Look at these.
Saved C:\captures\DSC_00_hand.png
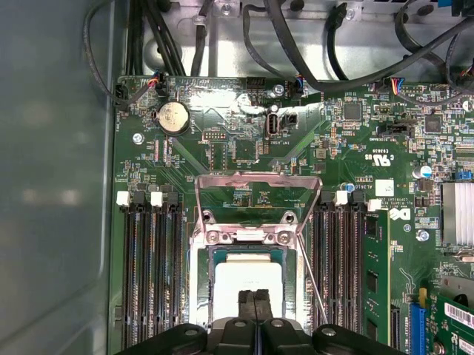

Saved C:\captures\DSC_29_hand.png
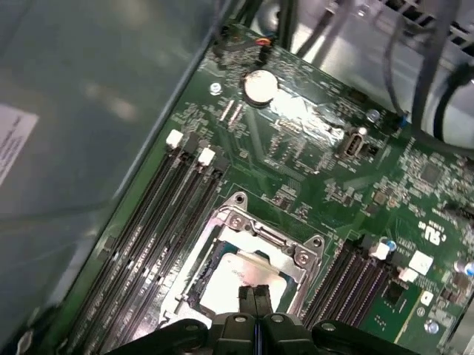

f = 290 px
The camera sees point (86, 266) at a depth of seven inches.
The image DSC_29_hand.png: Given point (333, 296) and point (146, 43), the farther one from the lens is point (333, 296).
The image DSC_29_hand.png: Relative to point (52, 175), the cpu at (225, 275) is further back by three inches.
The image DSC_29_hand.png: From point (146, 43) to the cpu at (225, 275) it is five inches.
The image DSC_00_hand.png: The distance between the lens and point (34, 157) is five inches.
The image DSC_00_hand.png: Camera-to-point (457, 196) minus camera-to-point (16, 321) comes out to three inches.
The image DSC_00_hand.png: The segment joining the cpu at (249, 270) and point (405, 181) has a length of five inches.
